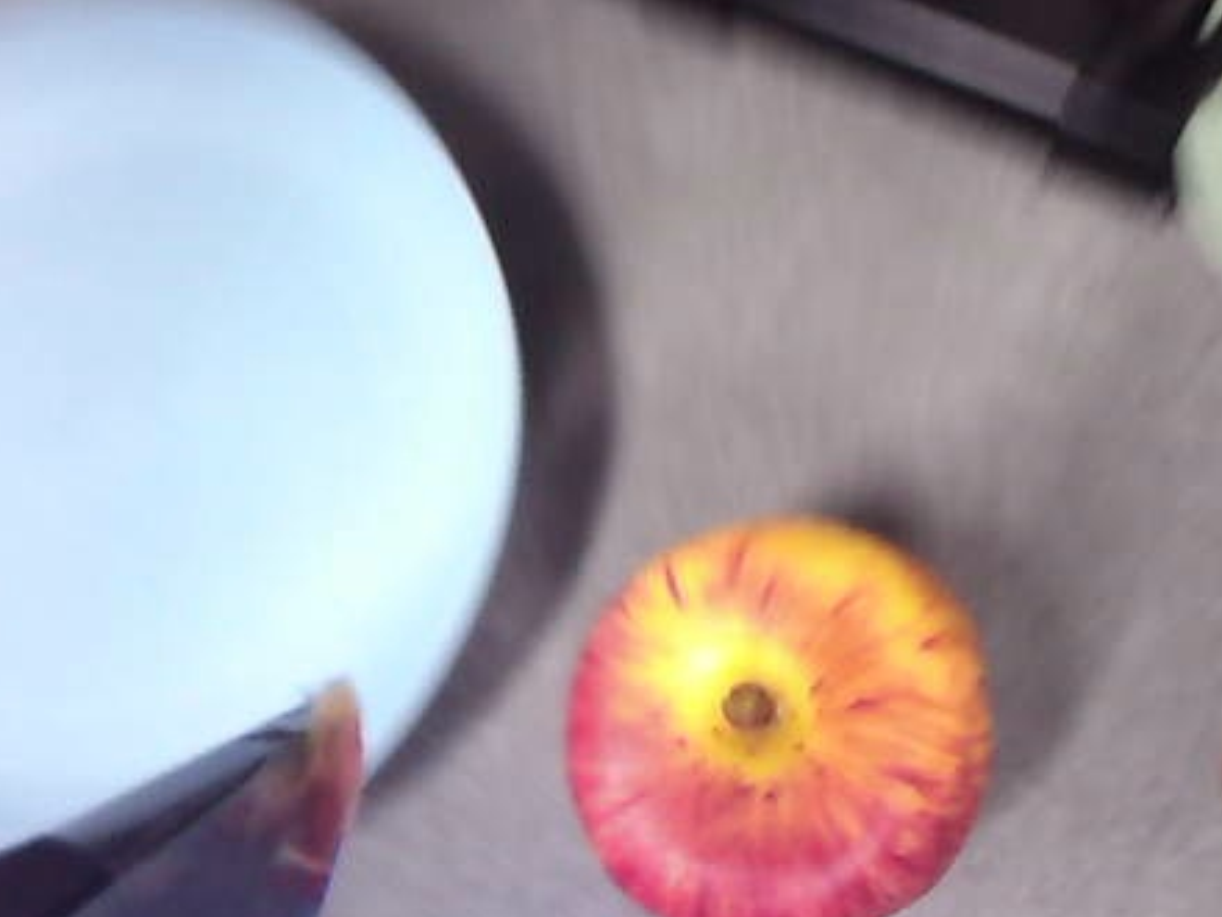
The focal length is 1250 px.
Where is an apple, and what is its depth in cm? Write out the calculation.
Position in the image: (781, 729)
Edge pixels: (567, 730), (990, 730)
Size in pixels = 990 - 567 = 423 px
True size: about 6.6 cm
Distance = focal length * true size / size in pixels = 1250 * 6.6 / 423 = 19.5 cm
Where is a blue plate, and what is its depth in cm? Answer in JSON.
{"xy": [206, 354], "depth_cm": 27.8}
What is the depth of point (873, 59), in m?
0.27
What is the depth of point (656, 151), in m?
0.28
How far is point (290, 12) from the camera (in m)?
0.30
